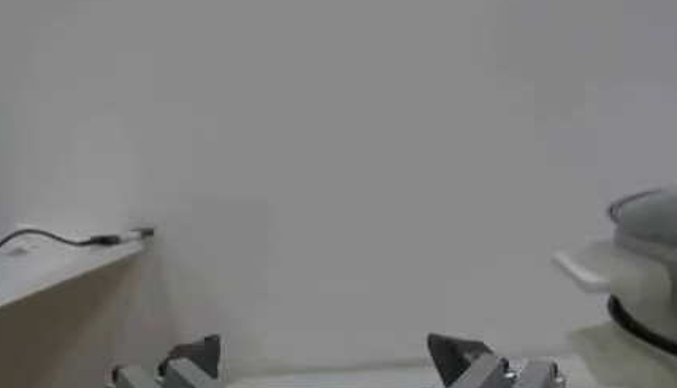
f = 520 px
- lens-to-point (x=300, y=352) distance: 27 inches
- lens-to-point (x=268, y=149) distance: 27 inches
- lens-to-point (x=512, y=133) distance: 26 inches
